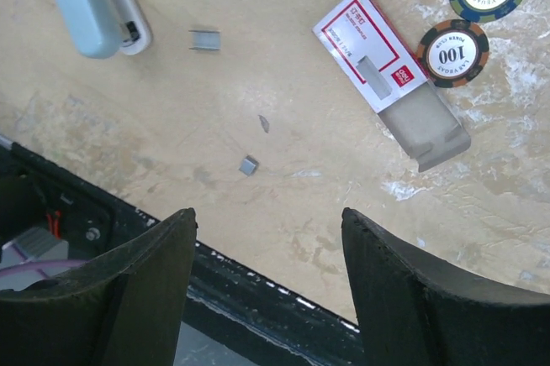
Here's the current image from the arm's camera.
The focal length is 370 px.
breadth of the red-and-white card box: 3.7 centimetres
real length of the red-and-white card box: 6.7 centimetres
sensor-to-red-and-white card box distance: 21.6 centimetres
